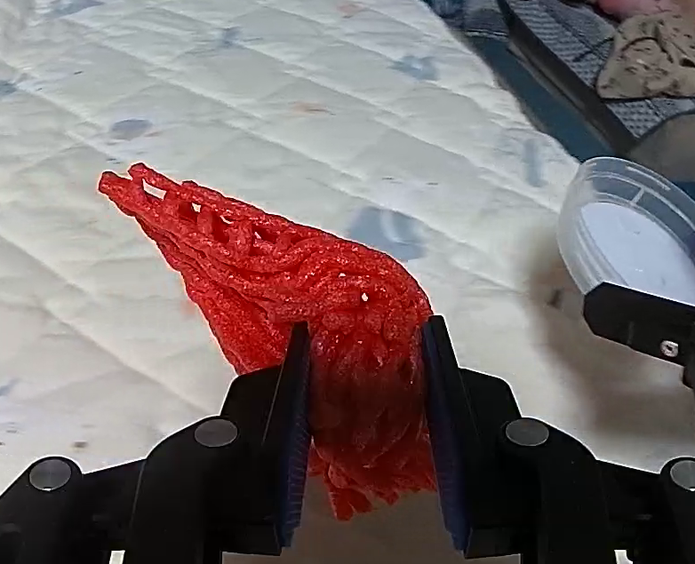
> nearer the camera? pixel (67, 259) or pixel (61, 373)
pixel (61, 373)
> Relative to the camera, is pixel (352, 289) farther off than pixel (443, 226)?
no
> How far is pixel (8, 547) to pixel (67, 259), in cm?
19.0
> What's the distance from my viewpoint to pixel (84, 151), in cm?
26.6
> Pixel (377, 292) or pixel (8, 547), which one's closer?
pixel (8, 547)
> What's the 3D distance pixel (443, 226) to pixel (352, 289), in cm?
17.2
